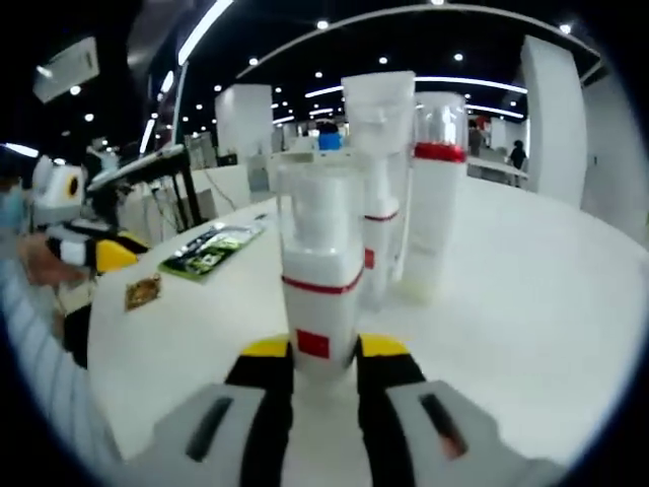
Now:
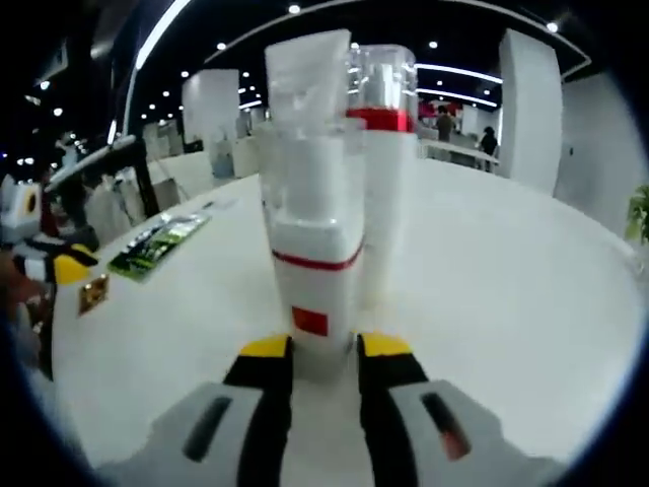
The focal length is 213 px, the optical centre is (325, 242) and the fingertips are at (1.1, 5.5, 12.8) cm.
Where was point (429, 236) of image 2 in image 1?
[469, 249]
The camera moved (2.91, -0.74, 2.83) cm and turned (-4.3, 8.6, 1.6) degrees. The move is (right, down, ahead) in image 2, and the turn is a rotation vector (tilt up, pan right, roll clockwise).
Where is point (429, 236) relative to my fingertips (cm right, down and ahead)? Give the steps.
Match in image 1: (469, 249)
Lens distortion: too large to triangulate
Depth ≈ 23.8 cm
Right of the camera ≈ 12.6 cm
Down from the camera ≈ -0.6 cm
Offset = (right, down, depth) − fingertips = (12.6, -0.6, 23.8) − (1.1, 5.5, 12.8) = (11.5, -6.1, 11.0) cm
Between the fingers? no
